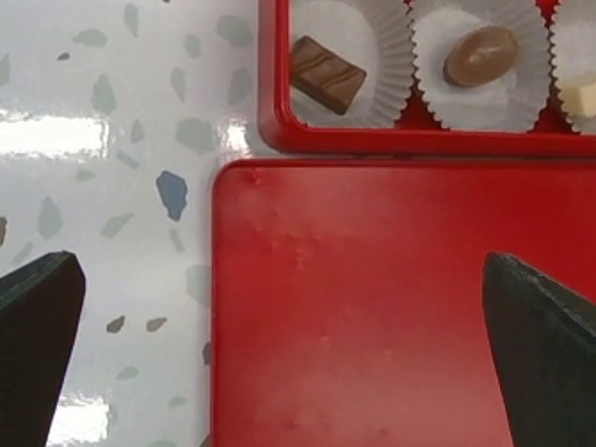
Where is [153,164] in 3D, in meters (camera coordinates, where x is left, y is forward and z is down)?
(0.063, 0.304, -0.026)

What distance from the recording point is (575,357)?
9.9cm

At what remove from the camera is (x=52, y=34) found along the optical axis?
0.296 meters

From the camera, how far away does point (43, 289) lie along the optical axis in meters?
0.129

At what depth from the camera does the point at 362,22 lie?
1.025 feet

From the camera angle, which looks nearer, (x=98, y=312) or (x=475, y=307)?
(x=98, y=312)

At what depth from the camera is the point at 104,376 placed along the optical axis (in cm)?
30.2

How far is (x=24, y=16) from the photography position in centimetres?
29.4

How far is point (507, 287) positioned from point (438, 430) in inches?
8.41

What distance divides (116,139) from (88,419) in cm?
11.8

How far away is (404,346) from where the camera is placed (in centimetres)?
32.4

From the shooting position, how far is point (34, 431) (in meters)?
0.128

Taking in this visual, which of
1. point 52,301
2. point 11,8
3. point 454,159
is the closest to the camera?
point 52,301

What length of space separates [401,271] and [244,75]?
115 millimetres

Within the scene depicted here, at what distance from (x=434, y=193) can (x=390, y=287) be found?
49 millimetres

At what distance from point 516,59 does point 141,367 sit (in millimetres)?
219

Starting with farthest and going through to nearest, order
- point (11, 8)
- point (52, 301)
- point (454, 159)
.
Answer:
1. point (454, 159)
2. point (11, 8)
3. point (52, 301)

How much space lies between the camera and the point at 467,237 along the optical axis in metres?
0.329

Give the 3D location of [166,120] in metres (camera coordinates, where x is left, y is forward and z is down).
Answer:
(0.058, 0.305, -0.046)

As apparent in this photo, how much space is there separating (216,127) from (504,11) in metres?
0.144

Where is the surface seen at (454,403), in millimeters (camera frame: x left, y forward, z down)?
(-73, 328, 82)

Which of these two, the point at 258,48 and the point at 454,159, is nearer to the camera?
the point at 258,48
